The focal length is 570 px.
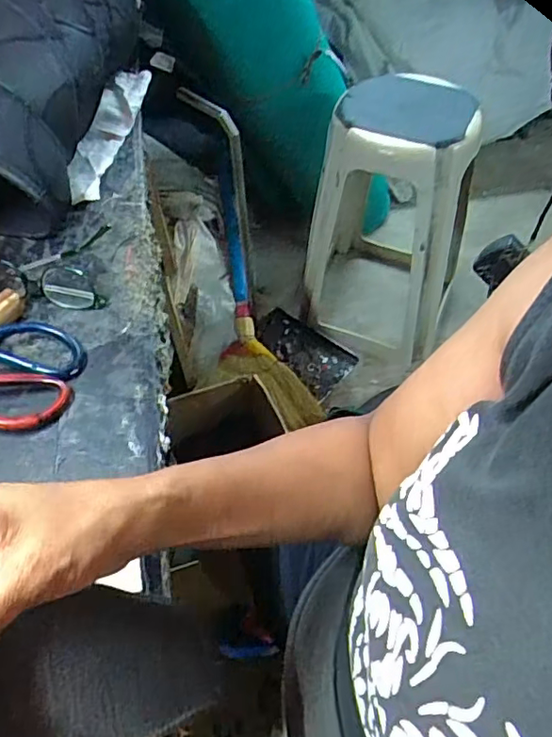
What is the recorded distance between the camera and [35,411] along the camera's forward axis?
484 millimetres

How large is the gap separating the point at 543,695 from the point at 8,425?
410 mm

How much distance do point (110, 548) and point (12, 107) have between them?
1.547 ft

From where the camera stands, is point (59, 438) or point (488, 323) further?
point (59, 438)

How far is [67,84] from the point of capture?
62.2 cm

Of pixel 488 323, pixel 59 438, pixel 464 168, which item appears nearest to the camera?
pixel 488 323

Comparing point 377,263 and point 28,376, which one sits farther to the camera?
point 377,263

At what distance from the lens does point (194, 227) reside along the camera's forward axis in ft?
3.997

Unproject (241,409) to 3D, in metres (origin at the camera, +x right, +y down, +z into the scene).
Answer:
(-0.073, 0.087, 1.204)

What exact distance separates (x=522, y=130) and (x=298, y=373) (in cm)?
116.1

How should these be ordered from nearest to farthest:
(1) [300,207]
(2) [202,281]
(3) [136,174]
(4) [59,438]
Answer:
(4) [59,438] → (3) [136,174] → (2) [202,281] → (1) [300,207]

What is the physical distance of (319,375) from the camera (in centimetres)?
140.8

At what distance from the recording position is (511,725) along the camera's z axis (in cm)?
20.9

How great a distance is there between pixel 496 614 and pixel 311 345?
4.018 feet

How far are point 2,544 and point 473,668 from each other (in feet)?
0.664

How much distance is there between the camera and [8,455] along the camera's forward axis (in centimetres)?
45.9

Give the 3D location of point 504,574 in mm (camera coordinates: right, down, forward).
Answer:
(96, 86, 238)

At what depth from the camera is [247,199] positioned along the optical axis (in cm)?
149.4

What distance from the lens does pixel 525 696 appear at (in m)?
0.208

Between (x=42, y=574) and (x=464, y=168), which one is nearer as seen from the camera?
(x=42, y=574)

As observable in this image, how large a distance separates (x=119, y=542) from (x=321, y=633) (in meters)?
0.199

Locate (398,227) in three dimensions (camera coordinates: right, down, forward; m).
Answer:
(0.380, -0.435, 1.752)

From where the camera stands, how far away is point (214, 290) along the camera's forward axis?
1.289m
